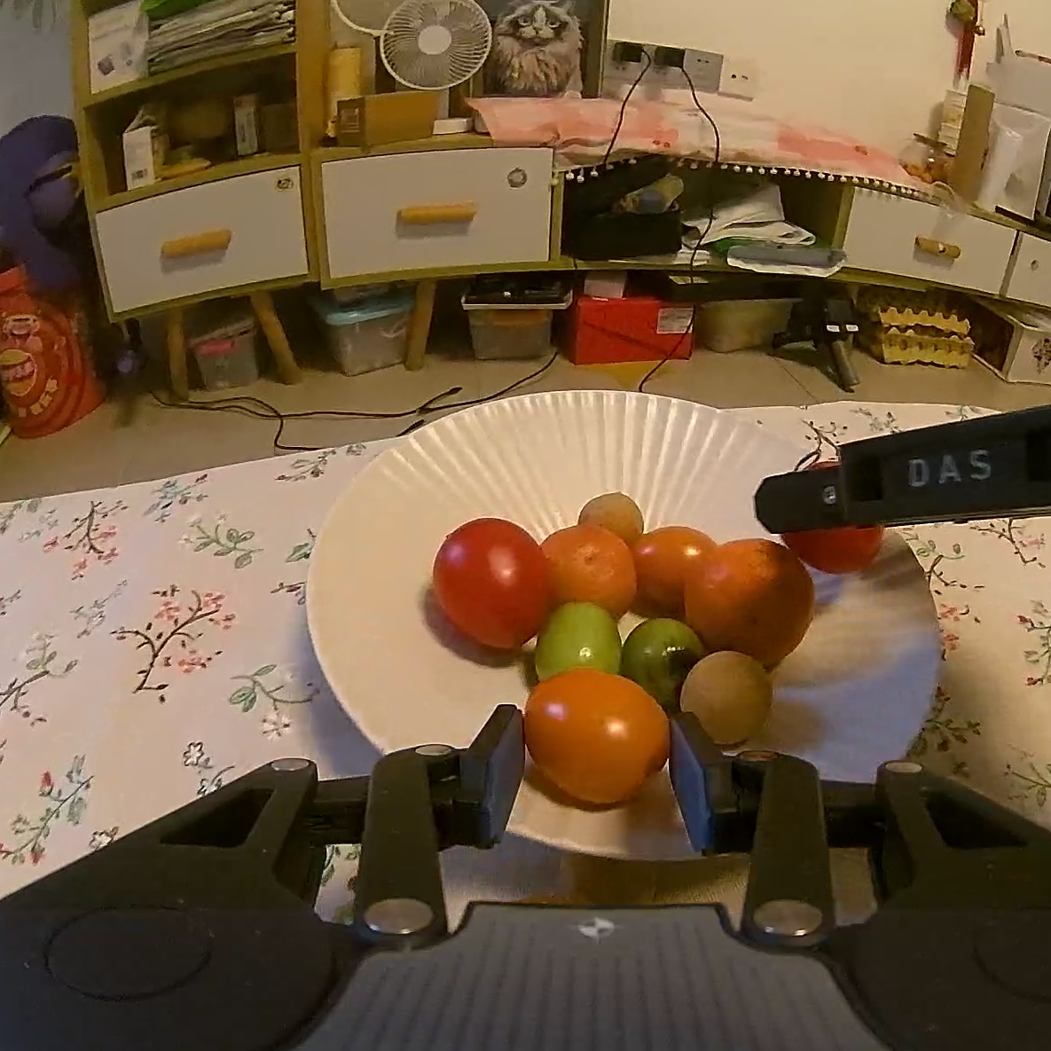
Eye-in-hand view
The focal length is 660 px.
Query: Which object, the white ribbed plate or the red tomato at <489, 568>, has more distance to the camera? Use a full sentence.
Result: Measured from the camera, the farther of the white ribbed plate and the red tomato at <489, 568> is the white ribbed plate.
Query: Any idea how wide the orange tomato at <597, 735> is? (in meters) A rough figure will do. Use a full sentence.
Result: The true width of the orange tomato at <597, 735> is 0.03 m.
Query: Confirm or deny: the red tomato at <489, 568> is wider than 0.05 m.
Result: No
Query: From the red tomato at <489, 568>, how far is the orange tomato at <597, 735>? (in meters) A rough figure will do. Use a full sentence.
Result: The estimated distance from the orange tomato at <597, 735> to the red tomato at <489, 568> is 0.07 m.
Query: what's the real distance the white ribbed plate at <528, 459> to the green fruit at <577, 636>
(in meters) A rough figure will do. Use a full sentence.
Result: Taking depth into account, the white ribbed plate at <528, 459> and the green fruit at <577, 636> are 0.10 m apart.
